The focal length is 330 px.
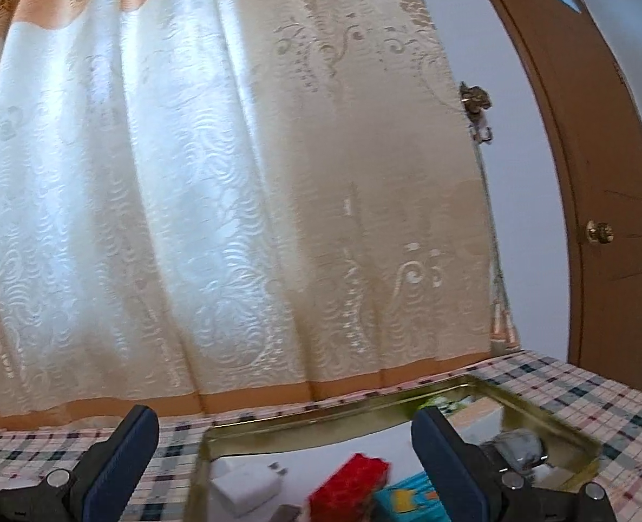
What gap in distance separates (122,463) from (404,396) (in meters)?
0.301

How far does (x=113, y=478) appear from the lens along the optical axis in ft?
0.190

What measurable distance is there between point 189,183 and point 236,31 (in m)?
0.263

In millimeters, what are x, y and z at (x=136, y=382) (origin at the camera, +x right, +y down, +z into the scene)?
(-244, 155, 370)

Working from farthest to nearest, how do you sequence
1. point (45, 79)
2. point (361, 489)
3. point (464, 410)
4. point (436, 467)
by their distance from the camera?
point (45, 79)
point (464, 410)
point (361, 489)
point (436, 467)

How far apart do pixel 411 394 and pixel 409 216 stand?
226 millimetres

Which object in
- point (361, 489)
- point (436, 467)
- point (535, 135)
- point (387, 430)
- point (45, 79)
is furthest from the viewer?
point (535, 135)

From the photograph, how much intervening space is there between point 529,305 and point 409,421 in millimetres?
427

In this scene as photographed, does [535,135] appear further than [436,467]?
Yes

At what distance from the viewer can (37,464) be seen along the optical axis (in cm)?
23.4

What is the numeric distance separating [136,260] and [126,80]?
0.863 ft

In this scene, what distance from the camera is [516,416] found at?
0.250 metres

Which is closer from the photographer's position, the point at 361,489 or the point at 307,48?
the point at 361,489

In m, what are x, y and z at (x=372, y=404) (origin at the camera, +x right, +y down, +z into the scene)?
(0.054, 0.141, 0.308)

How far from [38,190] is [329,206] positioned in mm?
424

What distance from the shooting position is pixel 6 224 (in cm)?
30.4

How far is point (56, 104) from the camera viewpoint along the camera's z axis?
0.360m

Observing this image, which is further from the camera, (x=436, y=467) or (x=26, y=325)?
(x=26, y=325)

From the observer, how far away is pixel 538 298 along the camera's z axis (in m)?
0.583

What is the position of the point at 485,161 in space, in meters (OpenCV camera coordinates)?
(0.309, -0.196, 0.552)

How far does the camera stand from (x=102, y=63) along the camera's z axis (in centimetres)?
33.2

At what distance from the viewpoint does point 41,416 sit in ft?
1.060

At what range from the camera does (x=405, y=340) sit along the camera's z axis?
44.6 cm
